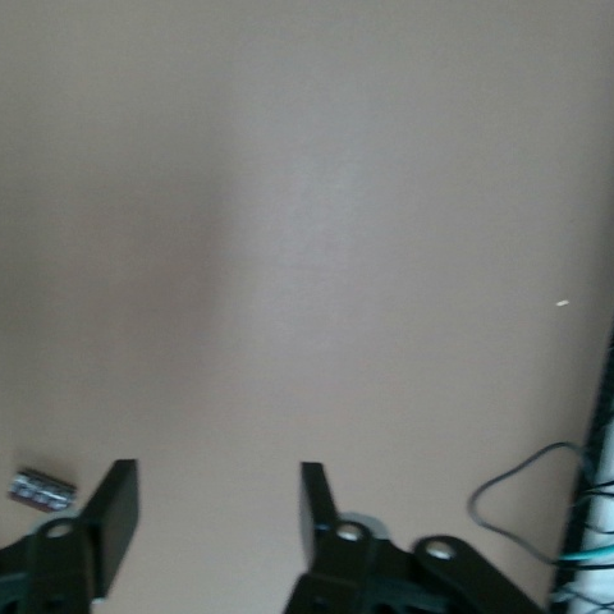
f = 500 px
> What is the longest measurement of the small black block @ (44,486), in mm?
65
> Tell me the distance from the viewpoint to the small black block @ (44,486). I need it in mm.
504
